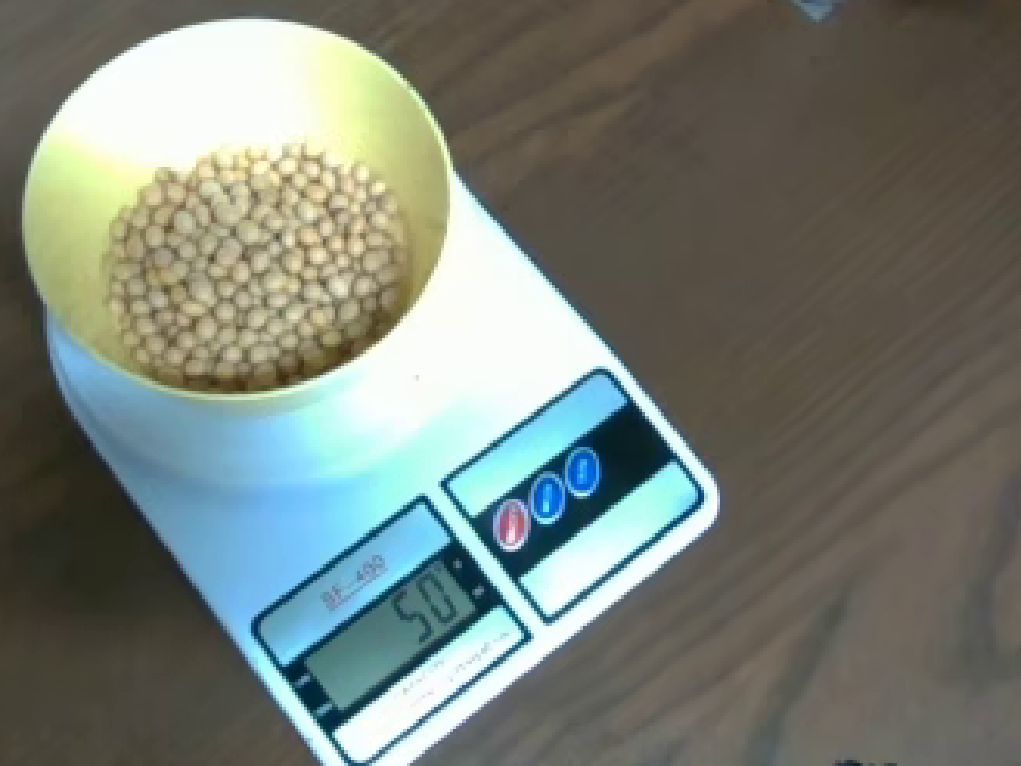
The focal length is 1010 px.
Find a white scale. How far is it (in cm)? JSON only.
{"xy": [401, 565], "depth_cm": 31.0}
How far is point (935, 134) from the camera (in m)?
0.38
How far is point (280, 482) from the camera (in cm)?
30.9
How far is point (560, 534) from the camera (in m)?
0.32
